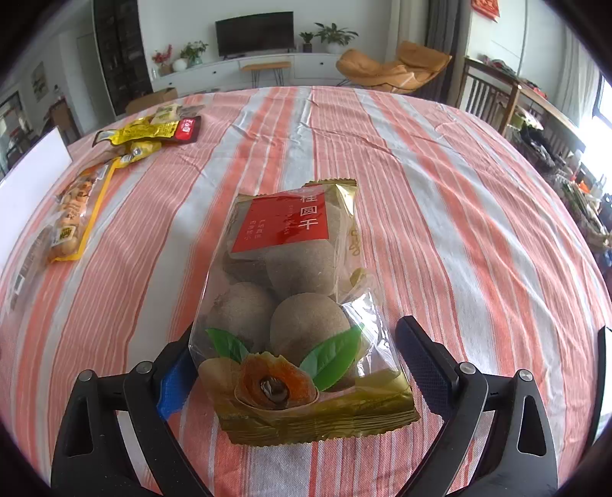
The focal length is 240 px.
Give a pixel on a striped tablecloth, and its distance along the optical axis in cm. (440,184), 19.7 centimetres
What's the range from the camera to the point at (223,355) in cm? The depth is 7.2 centimetres.
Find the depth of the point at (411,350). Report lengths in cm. Roughly 9.4 centimetres.
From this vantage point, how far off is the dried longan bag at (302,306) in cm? The dried longan bag at (302,306) sits about 7.6 centimetres away.
